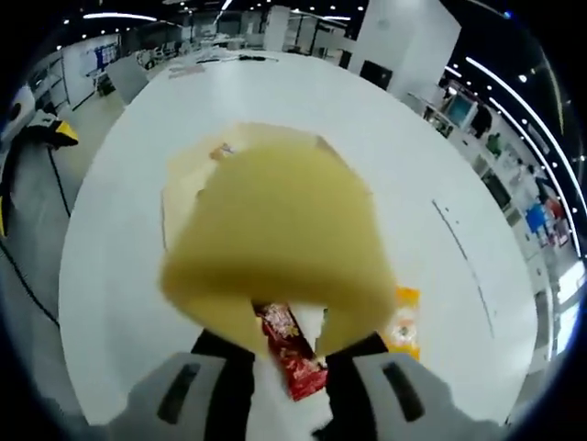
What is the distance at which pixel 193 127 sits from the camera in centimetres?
26.1

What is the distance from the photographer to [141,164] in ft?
0.653

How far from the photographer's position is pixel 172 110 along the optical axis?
29.0 centimetres

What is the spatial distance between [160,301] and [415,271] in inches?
10.22

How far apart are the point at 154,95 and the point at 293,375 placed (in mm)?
652

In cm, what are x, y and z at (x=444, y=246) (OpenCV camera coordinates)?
(22.8, 3.2, 21.9)

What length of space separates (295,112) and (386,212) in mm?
265

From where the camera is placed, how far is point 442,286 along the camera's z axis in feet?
0.595

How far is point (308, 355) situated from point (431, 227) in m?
0.248

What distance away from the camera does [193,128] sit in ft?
0.849

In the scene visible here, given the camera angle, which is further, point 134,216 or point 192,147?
point 192,147

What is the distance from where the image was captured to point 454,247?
0.734 feet

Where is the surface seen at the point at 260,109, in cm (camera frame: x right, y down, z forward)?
(-6.0, -22.4, 32.4)

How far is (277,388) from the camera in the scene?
0.349ft

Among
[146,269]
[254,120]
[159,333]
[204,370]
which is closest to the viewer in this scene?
[204,370]

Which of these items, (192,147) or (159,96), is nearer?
(192,147)

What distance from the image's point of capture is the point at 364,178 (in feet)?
0.844
